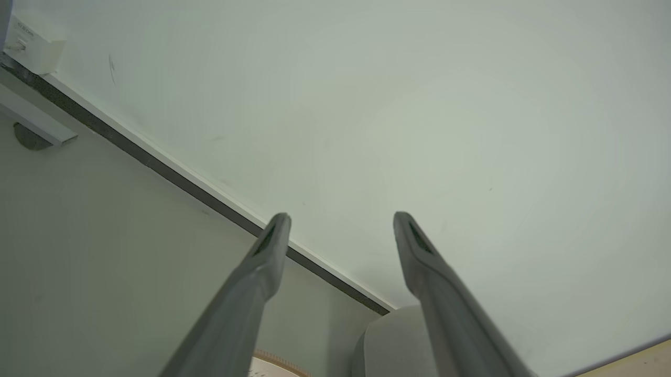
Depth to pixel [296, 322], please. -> 711 mm
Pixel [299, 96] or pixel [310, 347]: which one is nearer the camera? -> pixel [299, 96]
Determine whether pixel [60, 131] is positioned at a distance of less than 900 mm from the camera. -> yes
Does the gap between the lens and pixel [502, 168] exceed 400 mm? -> yes
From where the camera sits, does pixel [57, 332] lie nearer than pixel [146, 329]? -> yes
